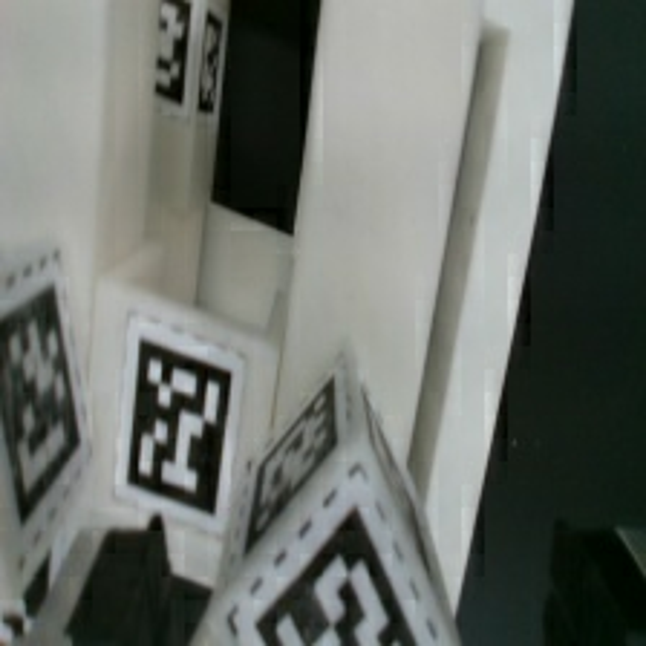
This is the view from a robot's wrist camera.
If a tool sweeps the block located at (44,416) leftward in the camera image, does the block located at (44,416) get closer to the square tag located at (183,393)? Return JSON.
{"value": "no"}
If the block located at (44,416) were in the middle of the frame, which direction, right or left, would the camera turn to put the square tag located at (183,393) there instead? Return JSON.
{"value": "right"}
